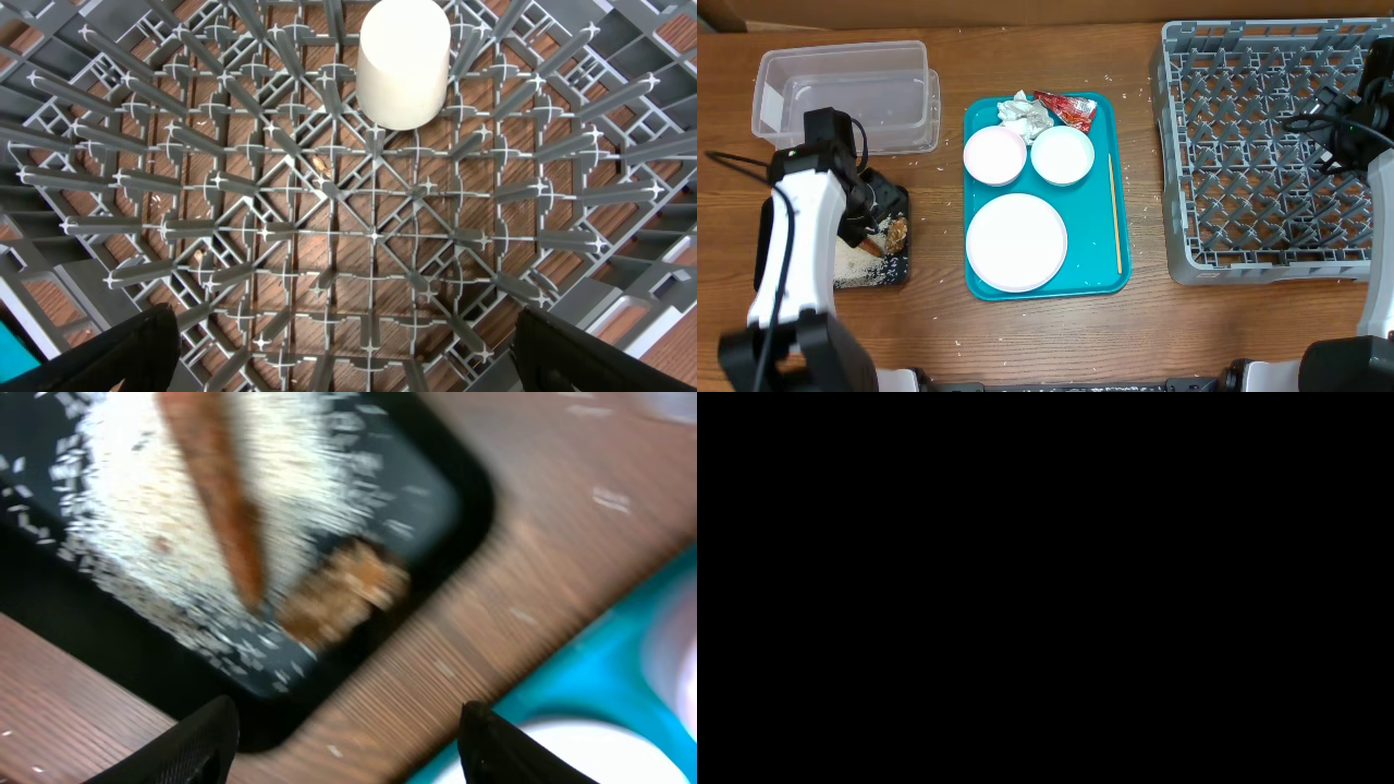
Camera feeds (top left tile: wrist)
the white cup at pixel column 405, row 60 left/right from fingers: Right 0.04 metres.
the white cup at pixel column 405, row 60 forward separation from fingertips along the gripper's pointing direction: 0.16 metres.
